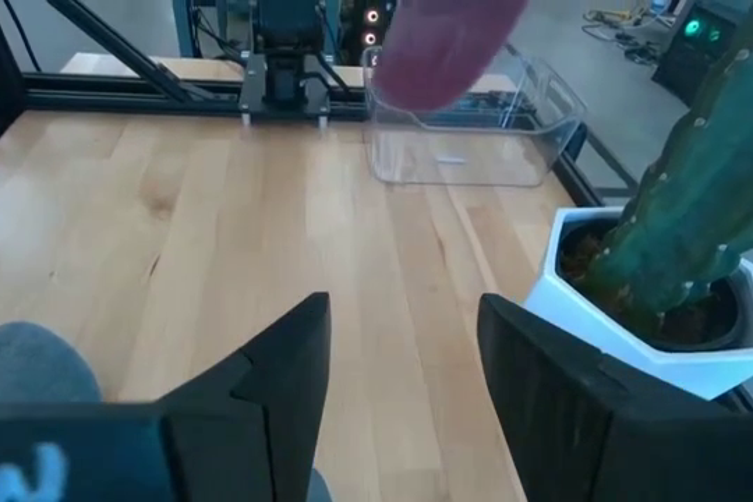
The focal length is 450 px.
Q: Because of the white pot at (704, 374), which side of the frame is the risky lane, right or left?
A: Right
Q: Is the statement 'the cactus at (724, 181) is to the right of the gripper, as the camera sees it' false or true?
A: True
